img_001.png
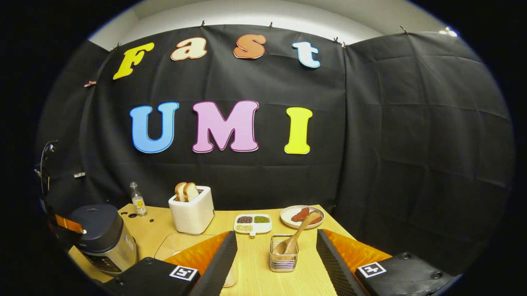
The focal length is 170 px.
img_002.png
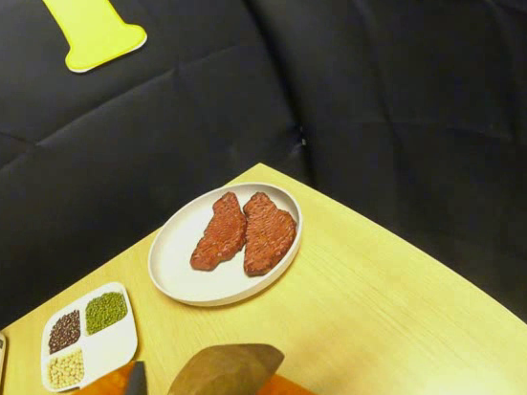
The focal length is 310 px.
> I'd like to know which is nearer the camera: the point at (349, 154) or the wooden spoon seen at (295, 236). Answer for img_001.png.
wooden spoon seen at (295, 236)
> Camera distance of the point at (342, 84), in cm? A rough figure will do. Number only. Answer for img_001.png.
102
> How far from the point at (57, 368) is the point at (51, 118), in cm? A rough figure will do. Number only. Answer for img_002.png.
46
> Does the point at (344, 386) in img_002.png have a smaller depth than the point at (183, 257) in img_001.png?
No.
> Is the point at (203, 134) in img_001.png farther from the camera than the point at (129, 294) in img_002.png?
Yes.
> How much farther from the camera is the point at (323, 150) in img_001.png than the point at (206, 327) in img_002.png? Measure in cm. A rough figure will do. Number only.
68
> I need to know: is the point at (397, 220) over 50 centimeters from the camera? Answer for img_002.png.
Yes.
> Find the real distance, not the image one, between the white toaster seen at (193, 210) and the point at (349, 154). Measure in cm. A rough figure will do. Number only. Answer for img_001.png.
98
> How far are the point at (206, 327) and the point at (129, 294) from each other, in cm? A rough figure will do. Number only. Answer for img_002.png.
14
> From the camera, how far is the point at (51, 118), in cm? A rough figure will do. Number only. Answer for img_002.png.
42
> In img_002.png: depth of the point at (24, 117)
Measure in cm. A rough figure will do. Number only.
39
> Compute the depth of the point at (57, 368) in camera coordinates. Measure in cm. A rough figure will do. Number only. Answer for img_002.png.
26
